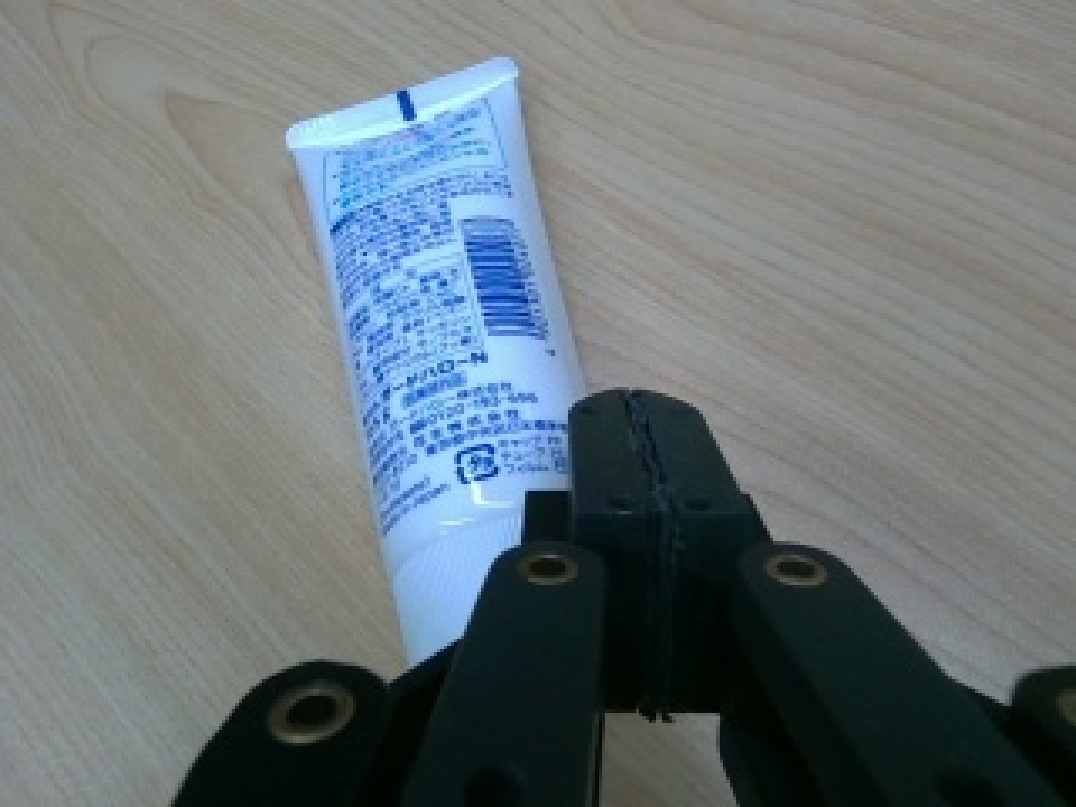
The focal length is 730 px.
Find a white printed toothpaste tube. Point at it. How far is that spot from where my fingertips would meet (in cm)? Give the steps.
Where the fingertips would meet: at (624, 445), depth ≈ 11.2 cm
White printed toothpaste tube: at (411, 159), depth ≈ 16.2 cm
Ahead = object depth − fingertip depth = 16.2 − 11.2 = 5.0 cm
Right of the fingertips ≈ -4.3 cm
Down from the fingertips ≈ -6.1 cm
Straight-line distance = √(ahead² + right² + down²) = √(5.0² + (-4.3)² + (-6.1)²) = 9.0 cm
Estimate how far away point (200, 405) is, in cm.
16.6
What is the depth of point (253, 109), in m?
0.205
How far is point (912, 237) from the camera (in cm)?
16.2
